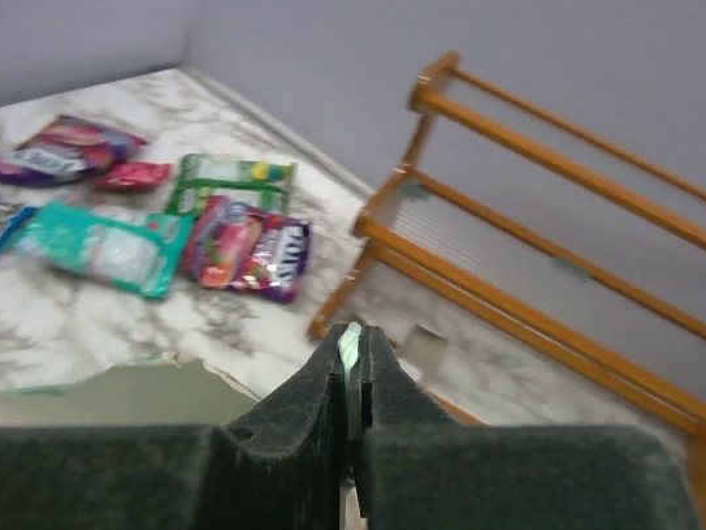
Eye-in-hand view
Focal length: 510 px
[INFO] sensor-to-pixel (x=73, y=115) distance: 31 in
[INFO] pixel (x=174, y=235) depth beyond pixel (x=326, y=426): 22 in
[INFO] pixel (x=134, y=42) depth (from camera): 35 in
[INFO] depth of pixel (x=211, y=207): 26 in
